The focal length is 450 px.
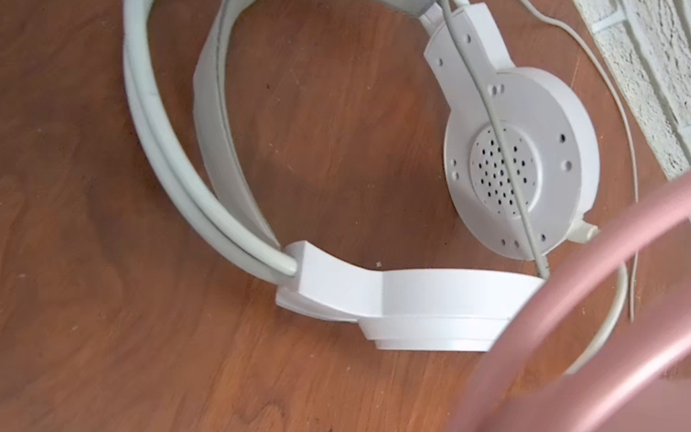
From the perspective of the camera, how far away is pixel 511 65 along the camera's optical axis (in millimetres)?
251

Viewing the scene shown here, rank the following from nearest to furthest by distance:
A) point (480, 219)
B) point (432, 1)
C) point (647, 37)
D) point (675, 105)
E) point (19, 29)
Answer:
point (19, 29) → point (432, 1) → point (480, 219) → point (647, 37) → point (675, 105)

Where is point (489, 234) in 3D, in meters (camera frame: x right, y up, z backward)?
(0.092, -0.011, -0.278)

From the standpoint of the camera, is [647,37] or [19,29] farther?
[647,37]

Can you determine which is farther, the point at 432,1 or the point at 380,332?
the point at 432,1

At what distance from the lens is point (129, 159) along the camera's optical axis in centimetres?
20.4

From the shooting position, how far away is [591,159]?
0.720 feet

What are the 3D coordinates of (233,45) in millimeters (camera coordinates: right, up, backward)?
(-47, 70, -235)

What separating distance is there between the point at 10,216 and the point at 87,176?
0.087 ft

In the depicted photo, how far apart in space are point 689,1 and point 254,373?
490mm

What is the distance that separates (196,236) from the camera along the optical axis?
0.699 ft

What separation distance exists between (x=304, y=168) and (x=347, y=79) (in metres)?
0.06

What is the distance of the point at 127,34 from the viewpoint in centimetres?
17.3

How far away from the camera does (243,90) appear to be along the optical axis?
23.4cm

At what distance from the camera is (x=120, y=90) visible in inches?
8.17

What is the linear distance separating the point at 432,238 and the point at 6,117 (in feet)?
0.66

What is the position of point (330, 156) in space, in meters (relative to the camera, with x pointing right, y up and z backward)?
(-0.005, 0.028, -0.254)

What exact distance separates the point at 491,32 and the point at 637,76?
0.34 meters

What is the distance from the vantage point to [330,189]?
0.25m

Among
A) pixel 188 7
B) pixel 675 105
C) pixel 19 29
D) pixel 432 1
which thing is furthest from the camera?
pixel 675 105

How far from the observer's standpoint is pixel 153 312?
0.20 meters

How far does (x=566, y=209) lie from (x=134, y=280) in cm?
20.2

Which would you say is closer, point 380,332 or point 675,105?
point 380,332
